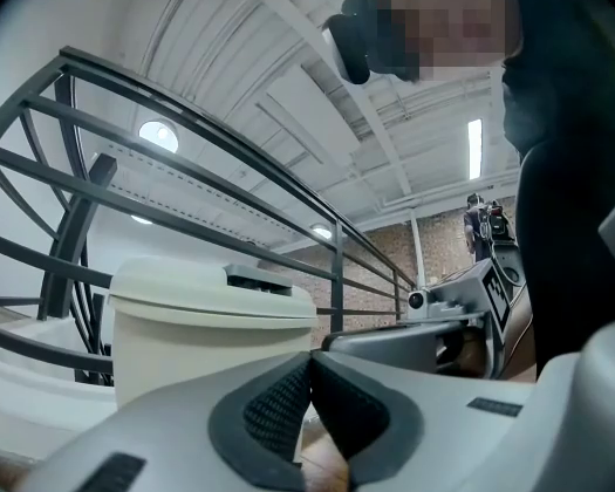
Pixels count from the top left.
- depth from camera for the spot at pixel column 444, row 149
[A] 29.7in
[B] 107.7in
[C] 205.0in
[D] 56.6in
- [B]
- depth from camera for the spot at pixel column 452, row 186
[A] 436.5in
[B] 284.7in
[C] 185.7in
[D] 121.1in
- [D]
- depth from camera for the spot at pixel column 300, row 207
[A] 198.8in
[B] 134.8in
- [A]
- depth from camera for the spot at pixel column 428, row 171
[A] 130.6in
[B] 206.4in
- [A]
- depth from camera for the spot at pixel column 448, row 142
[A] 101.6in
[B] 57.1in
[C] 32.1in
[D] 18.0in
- [A]
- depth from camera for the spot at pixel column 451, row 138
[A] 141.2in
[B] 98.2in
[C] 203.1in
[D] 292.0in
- [B]
